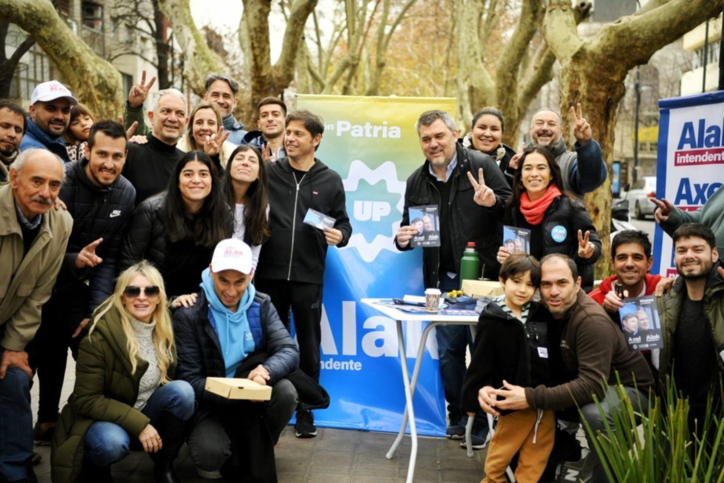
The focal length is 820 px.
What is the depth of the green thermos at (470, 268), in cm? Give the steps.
Opposite edges: (473, 242), (462, 289)
Real size across the view ~ 32.9 cm
Size in pixels = sqrt((473 - 462)**2 + (289 - 242)**2) = 48 px
Distance from the camera = focal length * real size / size in pixels = 820 * 32.9 / 48 = 562.0 cm
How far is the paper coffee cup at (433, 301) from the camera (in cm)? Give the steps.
Opposite edges: (433, 288), (433, 312)
Real size across the view ~ 14.4 cm
Size in pixels = 312 - 288 = 24 px
Distance from the camera = focal length * real size / size in pixels = 820 * 14.4 / 24 = 492.0 cm
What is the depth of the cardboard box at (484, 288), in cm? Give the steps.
Opposite edges: (461, 289), (502, 289)
Real size across the view ~ 25.9 cm
Size in pixels = 502 - 461 = 41 px
Distance from the camera = focal length * real size / size in pixels = 820 * 25.9 / 41 = 518.0 cm
